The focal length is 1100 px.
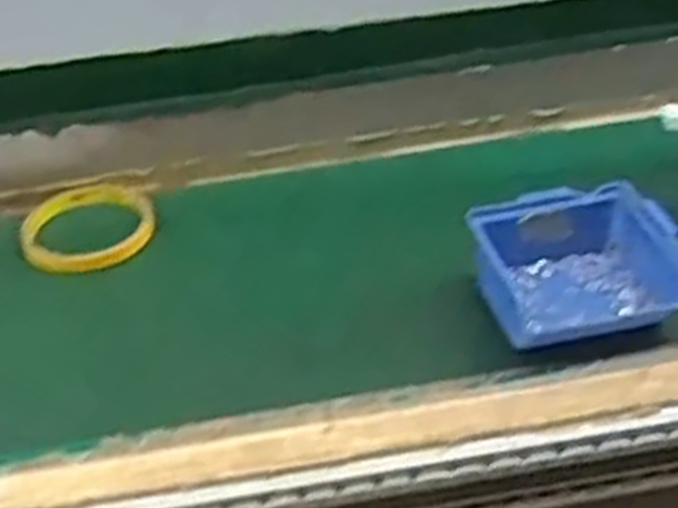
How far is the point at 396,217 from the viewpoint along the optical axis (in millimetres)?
719

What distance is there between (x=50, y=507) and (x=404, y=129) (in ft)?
1.144

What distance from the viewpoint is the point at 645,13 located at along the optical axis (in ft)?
6.332

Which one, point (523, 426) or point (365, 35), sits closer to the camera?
point (523, 426)

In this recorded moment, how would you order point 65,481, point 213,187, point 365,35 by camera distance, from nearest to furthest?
point 65,481 → point 213,187 → point 365,35

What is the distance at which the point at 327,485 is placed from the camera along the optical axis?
548 mm

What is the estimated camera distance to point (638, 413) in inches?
22.20

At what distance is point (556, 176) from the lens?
75.9 cm

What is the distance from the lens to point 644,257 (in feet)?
2.002

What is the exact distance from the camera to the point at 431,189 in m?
0.732

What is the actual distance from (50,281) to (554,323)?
1.003ft

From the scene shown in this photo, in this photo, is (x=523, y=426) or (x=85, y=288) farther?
(x=85, y=288)

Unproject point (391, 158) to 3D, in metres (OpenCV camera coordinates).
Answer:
(0.035, -0.064, 0.743)

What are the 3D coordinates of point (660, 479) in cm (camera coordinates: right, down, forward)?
(16.9, 11.8, 58.8)

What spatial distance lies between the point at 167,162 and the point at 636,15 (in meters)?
1.414

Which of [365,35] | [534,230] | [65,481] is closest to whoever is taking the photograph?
[65,481]

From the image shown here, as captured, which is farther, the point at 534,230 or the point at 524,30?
the point at 524,30

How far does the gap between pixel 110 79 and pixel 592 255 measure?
4.654 feet

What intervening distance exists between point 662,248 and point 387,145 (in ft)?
0.716

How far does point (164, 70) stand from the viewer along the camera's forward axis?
1929mm

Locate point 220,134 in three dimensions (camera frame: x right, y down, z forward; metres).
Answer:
(-0.078, -0.079, 0.725)

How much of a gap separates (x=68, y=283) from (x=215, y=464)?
18.4 centimetres

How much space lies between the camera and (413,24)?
73.75 inches
